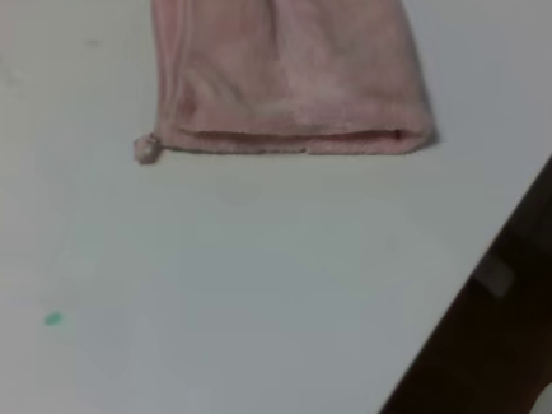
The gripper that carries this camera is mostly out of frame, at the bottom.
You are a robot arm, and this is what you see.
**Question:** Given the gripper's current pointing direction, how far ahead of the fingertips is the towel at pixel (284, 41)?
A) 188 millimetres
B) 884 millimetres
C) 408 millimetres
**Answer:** C) 408 millimetres

